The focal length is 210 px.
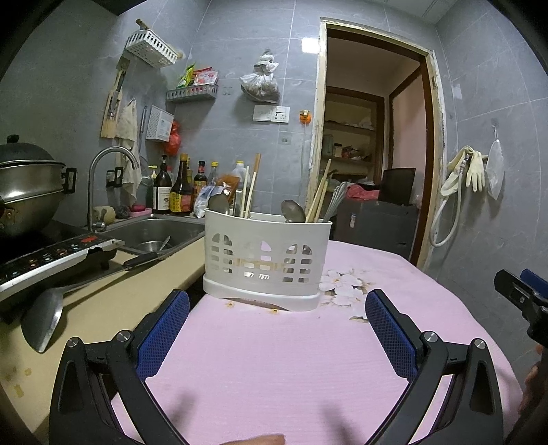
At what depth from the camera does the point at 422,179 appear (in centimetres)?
121.8

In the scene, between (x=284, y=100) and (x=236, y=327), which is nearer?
(x=236, y=327)

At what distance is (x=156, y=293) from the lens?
26.9 cm

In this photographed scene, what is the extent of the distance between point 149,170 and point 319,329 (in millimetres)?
981

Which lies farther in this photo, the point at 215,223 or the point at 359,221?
the point at 359,221

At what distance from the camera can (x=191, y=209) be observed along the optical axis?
0.880 metres

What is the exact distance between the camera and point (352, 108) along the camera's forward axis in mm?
2019

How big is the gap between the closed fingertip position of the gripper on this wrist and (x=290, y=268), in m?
0.152

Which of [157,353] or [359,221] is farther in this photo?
[359,221]

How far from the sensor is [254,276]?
0.286 metres

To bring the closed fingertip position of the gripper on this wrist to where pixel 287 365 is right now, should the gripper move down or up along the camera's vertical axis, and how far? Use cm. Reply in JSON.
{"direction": "down", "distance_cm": 10.4}

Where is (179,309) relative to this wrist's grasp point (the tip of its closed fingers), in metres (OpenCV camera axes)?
(-0.049, 0.006, -0.036)

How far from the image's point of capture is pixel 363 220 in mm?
1331

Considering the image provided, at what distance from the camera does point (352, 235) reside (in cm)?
140.1

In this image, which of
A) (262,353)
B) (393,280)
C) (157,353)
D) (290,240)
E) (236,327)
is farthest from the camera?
(393,280)

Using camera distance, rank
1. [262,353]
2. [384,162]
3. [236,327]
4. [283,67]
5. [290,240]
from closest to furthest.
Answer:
1. [262,353]
2. [236,327]
3. [290,240]
4. [283,67]
5. [384,162]

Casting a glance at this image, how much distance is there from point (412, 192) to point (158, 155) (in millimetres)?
1702

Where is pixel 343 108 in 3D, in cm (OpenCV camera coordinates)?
(79.0, -141.0, 203.5)

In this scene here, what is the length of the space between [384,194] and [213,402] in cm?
190.0

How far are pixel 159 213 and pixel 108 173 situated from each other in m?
0.302

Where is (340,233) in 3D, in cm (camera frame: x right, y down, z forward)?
(53.7, 2.3, 166.9)

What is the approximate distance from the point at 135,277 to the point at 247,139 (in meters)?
0.829

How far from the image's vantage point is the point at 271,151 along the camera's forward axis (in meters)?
0.940

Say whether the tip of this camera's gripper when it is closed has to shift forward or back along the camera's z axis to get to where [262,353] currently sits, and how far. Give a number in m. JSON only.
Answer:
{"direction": "forward", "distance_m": 0.069}

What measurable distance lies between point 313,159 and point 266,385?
3.071 ft

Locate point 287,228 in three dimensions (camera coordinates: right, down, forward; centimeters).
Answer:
(1.6, -0.2, 26.7)

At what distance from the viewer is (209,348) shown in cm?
19.5
